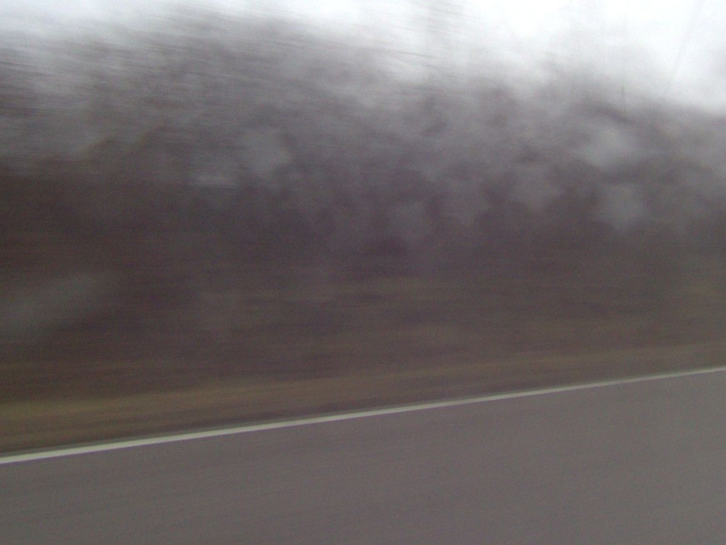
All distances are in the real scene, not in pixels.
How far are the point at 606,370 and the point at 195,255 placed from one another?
19.0 ft

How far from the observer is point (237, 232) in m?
10.5

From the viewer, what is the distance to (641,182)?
14.2m

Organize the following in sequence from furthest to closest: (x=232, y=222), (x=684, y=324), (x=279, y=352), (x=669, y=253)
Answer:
(x=669, y=253) → (x=684, y=324) → (x=232, y=222) → (x=279, y=352)

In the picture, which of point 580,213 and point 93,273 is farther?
point 580,213

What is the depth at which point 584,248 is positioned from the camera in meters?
13.0

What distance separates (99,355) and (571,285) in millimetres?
7767

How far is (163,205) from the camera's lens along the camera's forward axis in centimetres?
1017

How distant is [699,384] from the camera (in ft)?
22.7

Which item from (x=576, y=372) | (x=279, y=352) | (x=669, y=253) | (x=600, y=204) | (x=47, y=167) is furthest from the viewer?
(x=669, y=253)

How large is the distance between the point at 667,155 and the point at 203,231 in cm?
1032

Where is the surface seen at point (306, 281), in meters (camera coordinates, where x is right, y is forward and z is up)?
(-0.81, 10.05, -0.13)

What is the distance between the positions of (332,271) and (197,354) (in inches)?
106

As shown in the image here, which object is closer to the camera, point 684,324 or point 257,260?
point 257,260

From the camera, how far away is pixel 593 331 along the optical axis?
11001 mm

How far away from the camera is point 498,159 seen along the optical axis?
12.4 m

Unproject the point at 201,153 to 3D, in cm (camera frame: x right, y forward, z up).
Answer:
(-240, 1030, 171)

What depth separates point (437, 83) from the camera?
12.0 meters

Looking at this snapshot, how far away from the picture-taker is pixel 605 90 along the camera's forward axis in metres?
14.3

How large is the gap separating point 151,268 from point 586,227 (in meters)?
8.39

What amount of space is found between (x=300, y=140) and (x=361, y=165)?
1217 millimetres

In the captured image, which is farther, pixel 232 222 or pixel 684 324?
pixel 684 324

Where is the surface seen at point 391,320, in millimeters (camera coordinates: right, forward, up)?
(425, 9923, -667)
